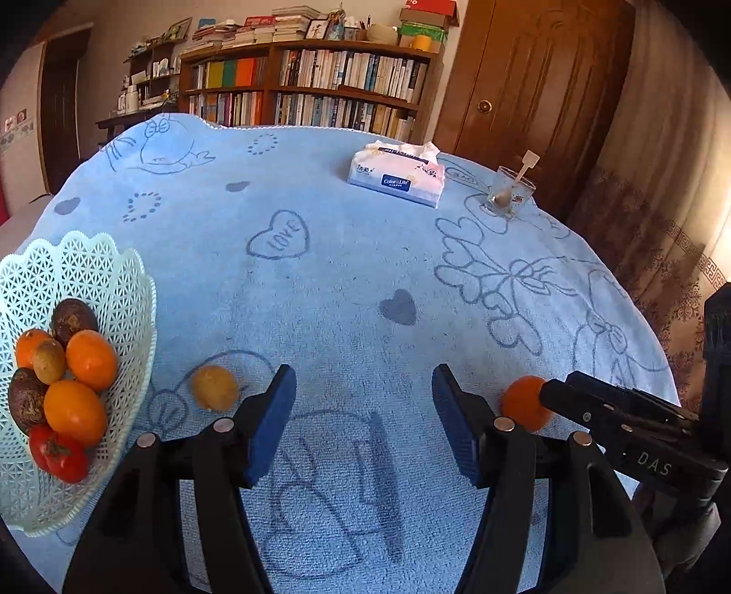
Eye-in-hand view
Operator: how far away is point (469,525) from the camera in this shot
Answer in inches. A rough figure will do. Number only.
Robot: 4
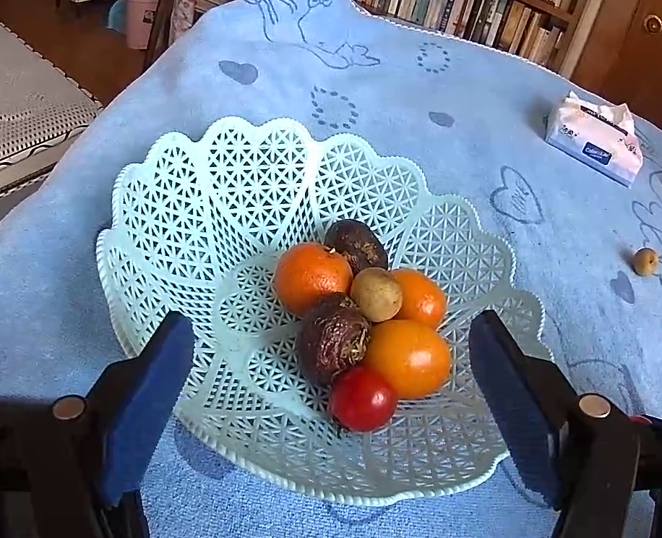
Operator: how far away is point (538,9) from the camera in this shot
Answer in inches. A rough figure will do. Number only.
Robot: 44
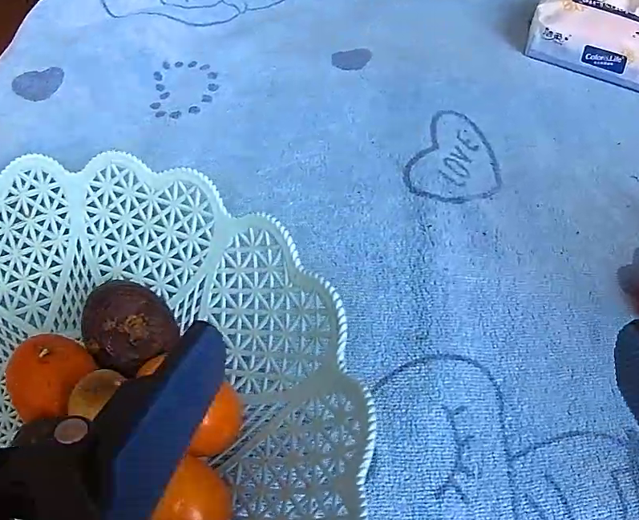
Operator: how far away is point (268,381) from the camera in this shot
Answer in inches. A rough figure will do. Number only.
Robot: 7
